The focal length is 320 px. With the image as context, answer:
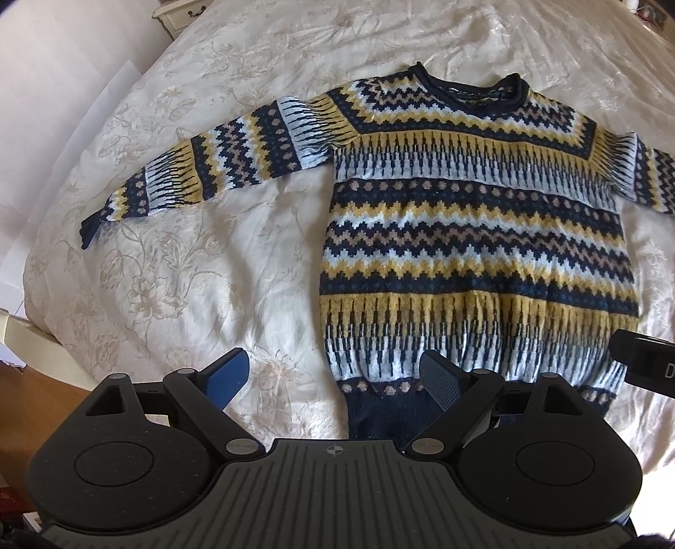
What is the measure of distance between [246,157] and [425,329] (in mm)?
316

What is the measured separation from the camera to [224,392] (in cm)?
10.9

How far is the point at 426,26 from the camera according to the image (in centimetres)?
45.1

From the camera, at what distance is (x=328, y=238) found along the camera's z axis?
1.070 ft

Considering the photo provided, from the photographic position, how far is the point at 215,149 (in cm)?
40.1

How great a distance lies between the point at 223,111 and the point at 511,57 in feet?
1.705

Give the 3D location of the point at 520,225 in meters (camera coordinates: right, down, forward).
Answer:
(0.209, -0.064, 0.306)

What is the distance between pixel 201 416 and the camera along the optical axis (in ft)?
0.234

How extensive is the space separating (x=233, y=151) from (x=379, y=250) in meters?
0.251

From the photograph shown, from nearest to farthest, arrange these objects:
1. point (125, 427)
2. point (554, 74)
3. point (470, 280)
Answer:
point (125, 427), point (470, 280), point (554, 74)

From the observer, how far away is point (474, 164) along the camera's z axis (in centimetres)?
34.3

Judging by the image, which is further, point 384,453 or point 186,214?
point 186,214

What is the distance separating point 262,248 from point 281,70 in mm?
346

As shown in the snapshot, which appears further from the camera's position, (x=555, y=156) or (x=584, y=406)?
(x=555, y=156)

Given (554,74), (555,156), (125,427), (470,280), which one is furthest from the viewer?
(554,74)

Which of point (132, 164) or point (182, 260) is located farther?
point (132, 164)

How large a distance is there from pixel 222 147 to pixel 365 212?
233 mm

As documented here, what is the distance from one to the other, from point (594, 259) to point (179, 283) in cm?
49.5

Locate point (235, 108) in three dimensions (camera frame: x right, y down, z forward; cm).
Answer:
(-16.0, -28.0, 43.5)

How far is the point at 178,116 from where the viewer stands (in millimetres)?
445

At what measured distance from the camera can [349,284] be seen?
0.308 m

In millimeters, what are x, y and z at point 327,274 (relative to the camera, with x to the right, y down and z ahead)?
(-7, -8, 316)

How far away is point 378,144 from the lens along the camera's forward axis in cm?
37.2
